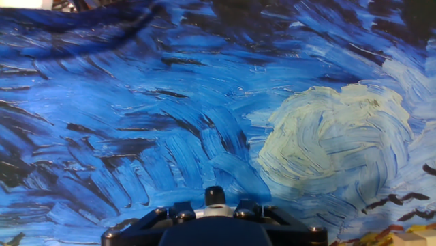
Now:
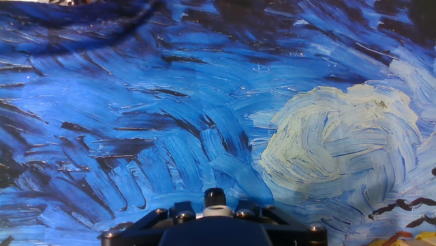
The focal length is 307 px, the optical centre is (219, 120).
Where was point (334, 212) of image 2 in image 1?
[328, 206]
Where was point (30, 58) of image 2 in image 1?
[35, 62]
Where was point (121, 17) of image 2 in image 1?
[122, 21]
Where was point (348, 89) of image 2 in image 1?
[342, 88]
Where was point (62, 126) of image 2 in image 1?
[67, 127]
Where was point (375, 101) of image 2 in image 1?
[368, 100]
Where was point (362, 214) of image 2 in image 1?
[356, 208]
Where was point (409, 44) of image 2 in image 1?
[401, 44]
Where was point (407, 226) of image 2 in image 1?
[399, 220]
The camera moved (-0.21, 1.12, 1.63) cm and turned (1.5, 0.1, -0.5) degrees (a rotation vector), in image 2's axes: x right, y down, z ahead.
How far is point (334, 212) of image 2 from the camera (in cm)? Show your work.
In image 1: (328, 206)
Lens distortion: small
With the camera's turn undone = (328, 206) rotated by (-1.5, -0.1, 0.5) degrees = (327, 216)
Parallax in x = 327 - 334 = -7 px, too small to triangulate
Depth by eye ~ 40.7 cm
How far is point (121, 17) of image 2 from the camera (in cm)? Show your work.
In image 1: (122, 21)
Lens distortion: small
With the camera's turn undone = (122, 21) rotated by (-1.5, -0.1, 0.5) degrees = (123, 29)
Parallax in y = 29 - 17 = 12 px
Pixels from centre = 29 - 120 = -91 px
Depth = (focal length * move down - pixels from centre * move ahead) / parallax = (307 * 1.12 - (-91) * 1.63) / 12 = (343.84 - (-148.33)) / 12 = 492.17 / 12 = 41.0 cm
